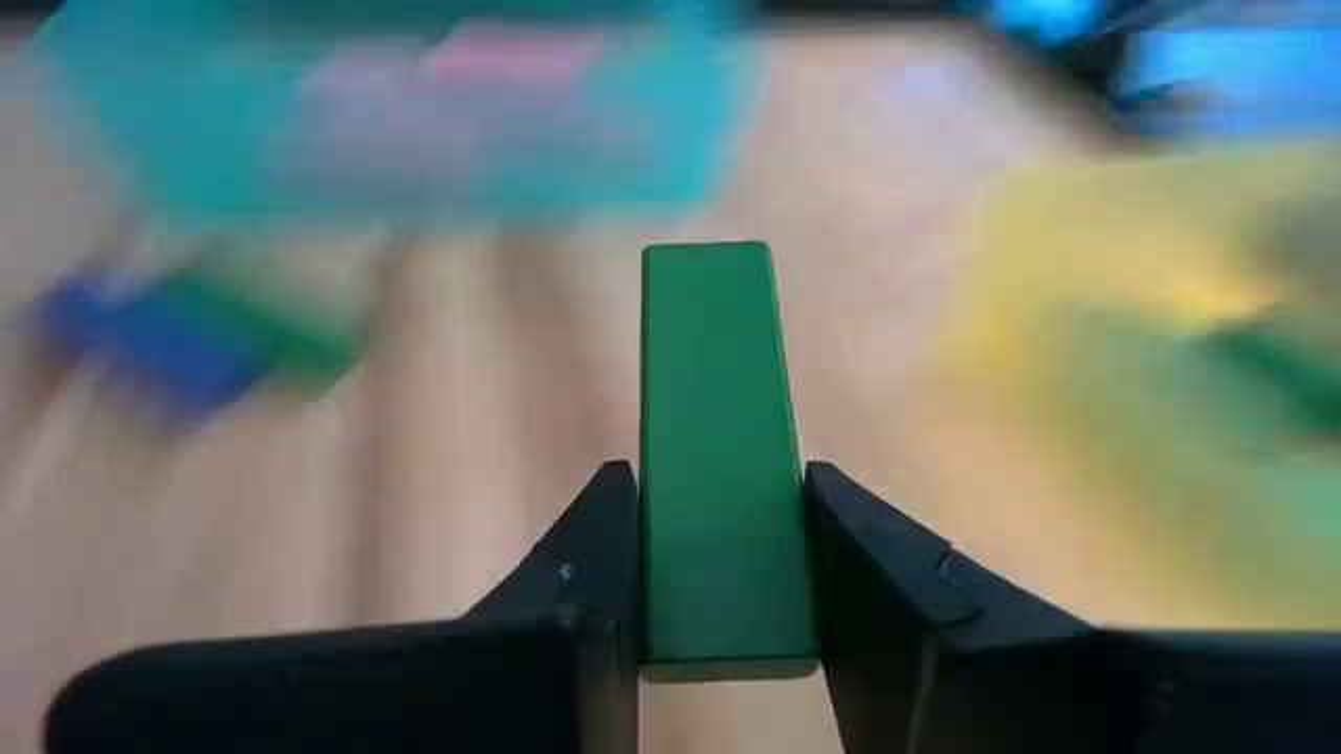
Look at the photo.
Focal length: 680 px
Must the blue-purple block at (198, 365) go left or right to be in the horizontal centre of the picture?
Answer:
right
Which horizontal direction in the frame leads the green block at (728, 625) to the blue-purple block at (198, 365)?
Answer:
left
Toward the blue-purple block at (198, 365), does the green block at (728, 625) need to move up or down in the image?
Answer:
up
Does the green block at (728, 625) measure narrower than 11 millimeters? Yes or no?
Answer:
no
